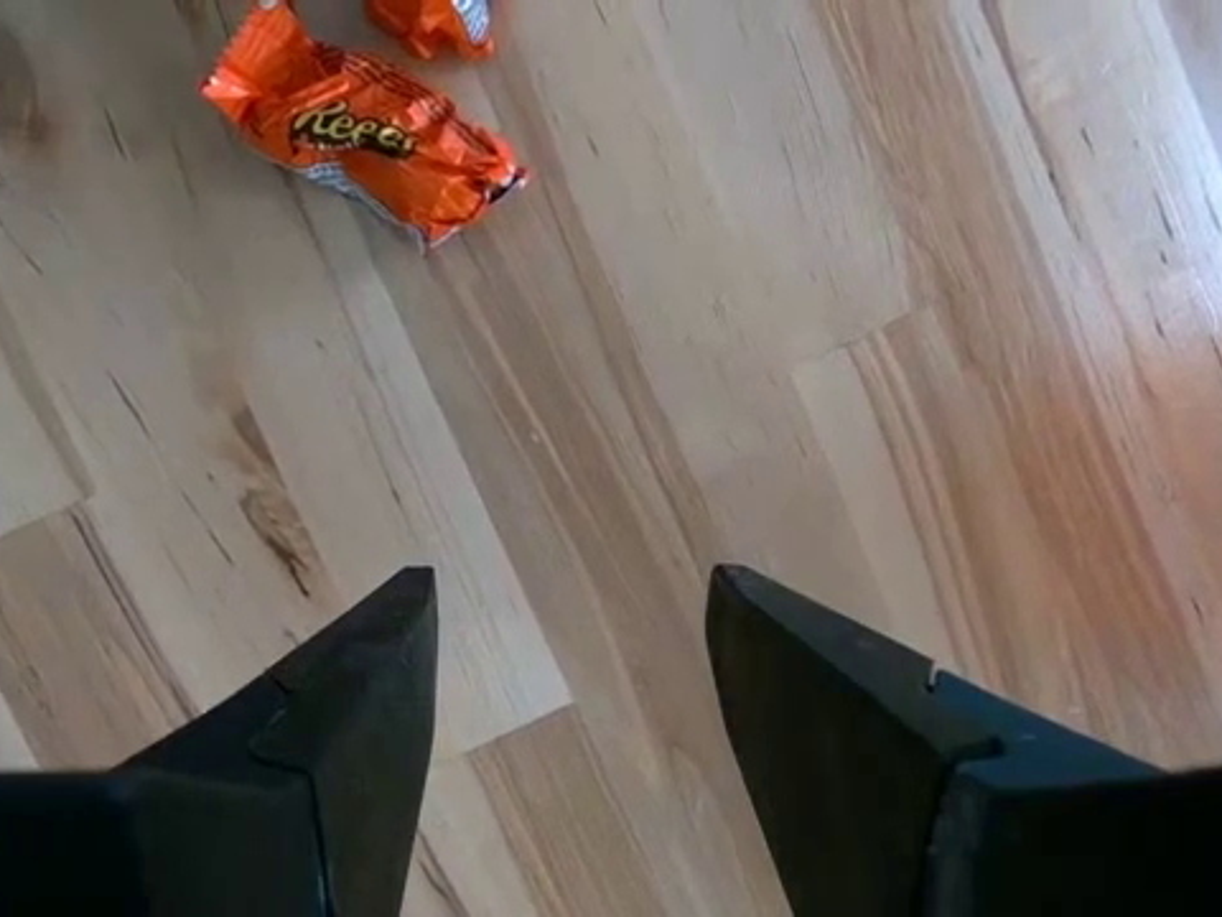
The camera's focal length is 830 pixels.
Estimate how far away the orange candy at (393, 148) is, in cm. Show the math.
True size: about 7.0 cm
Edge pixels: (228, 50), (488, 205)
Size in pixels = sqrt((488 - 228)^2 + (205 - 50)^2) = 303 px
Depth = focal length * true size / size in pixels = 830 * 7.0 / 303 = 19.2 cm
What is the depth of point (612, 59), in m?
0.213
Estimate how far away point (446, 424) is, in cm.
21.4
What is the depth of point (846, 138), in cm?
21.8
